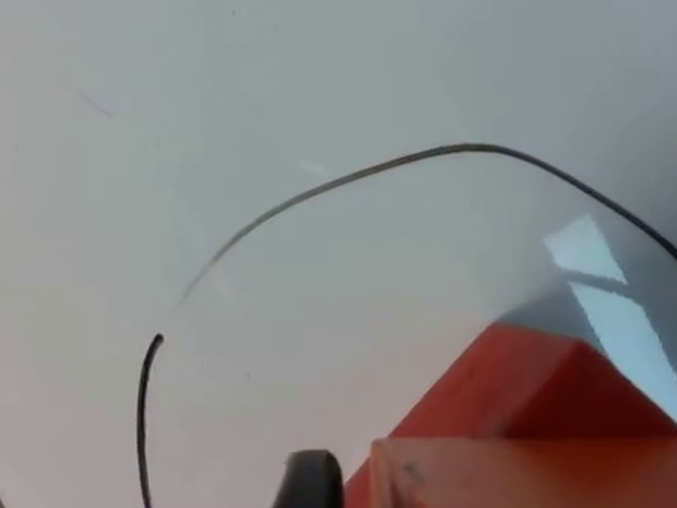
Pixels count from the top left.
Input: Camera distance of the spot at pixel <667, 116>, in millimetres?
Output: 204 millimetres
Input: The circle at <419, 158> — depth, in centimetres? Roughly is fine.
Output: 20 centimetres
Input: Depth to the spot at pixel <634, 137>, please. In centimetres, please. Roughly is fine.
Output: 20 centimetres
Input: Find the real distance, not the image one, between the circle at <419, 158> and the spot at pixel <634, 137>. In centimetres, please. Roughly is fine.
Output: 5 centimetres
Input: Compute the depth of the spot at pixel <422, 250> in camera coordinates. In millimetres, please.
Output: 197 millimetres
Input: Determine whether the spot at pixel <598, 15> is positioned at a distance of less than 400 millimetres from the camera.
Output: yes
